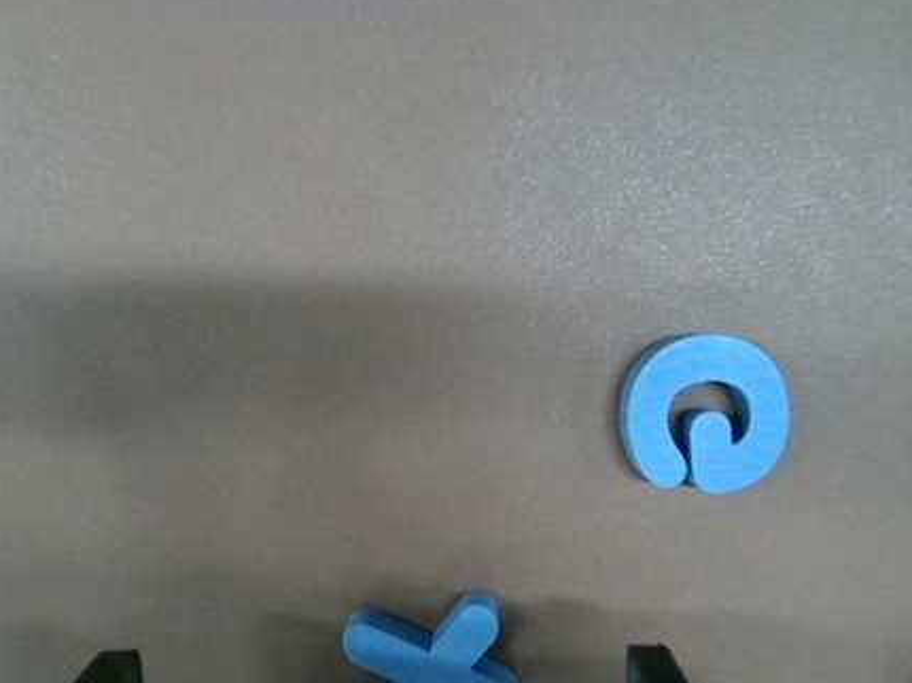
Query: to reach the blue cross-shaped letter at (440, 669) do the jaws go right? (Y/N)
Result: Y.
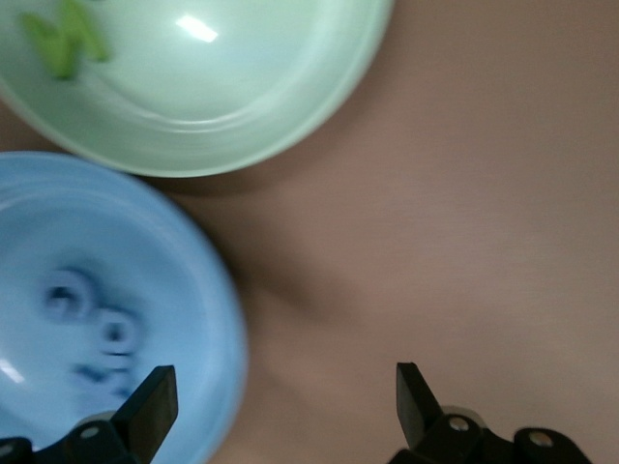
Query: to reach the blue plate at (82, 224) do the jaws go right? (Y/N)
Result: N.
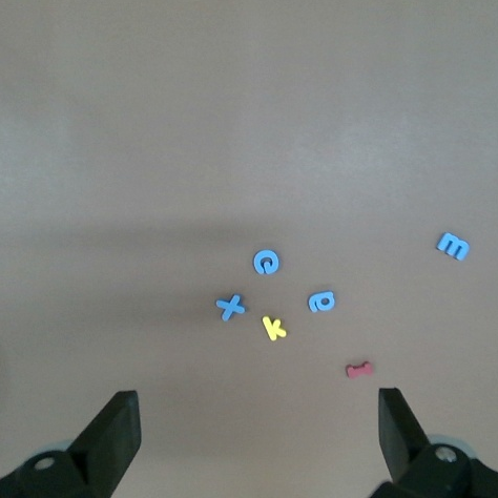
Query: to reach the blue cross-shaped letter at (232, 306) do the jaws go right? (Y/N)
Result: N.
